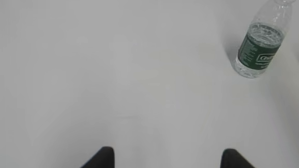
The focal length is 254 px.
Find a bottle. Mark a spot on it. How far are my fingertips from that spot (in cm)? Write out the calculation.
Where the fingertips would meet: pixel (170, 159), depth ~ 12.0 cm
Bottle: pixel (261, 36), depth ~ 41.7 cm
Forward = object depth - fingertip depth = 41.7 - 12.0 = 29.7 cm
Right of the fingertips ~ 15.4 cm
Down from the fingertips ~ -12.3 cm
Total distance = sqrt(forward**2 + right**2 + down**2) = sqrt(29.7**2 + 15.4**2 + (-12.3)**2) = 35.6 cm
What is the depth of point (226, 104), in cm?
43.0
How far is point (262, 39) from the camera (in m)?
0.416
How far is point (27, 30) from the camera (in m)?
0.503
